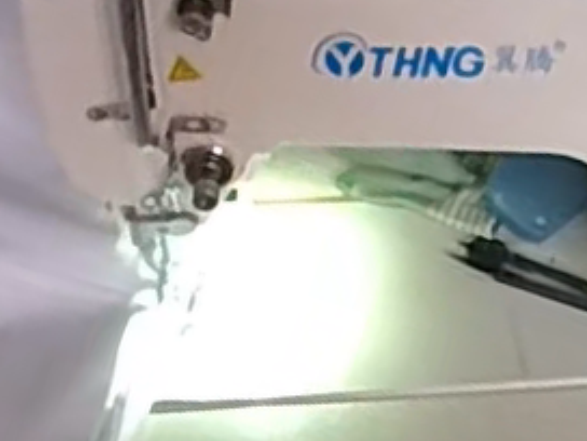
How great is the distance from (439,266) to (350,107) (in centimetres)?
17.1

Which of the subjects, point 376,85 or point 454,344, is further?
point 454,344

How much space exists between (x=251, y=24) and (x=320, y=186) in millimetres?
246

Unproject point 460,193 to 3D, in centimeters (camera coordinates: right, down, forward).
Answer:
(10.9, -1.7, 78.5)

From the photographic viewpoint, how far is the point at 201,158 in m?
0.63

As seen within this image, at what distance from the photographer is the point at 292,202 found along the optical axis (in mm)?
804

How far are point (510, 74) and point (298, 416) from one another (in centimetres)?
21.6

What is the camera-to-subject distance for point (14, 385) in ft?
2.19

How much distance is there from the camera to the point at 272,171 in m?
0.83

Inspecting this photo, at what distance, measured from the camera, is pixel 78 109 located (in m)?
0.62

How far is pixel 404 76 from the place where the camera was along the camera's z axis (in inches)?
23.31

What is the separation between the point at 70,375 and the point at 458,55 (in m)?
0.27

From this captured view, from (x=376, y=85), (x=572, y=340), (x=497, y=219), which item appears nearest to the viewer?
(x=376, y=85)

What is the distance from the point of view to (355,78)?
1.952ft

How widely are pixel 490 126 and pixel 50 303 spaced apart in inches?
10.95

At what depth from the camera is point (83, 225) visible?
0.75 meters

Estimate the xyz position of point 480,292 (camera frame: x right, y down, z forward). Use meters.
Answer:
(0.111, 0.043, 0.720)

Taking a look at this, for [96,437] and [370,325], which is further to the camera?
[370,325]

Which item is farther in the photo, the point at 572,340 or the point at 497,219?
the point at 497,219

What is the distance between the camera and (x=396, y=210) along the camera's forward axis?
784 mm

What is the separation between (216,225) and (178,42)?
0.720ft

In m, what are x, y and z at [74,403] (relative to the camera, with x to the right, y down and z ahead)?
(-0.113, 0.095, 0.663)

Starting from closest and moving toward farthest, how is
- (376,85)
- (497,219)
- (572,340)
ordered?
(376,85) < (572,340) < (497,219)
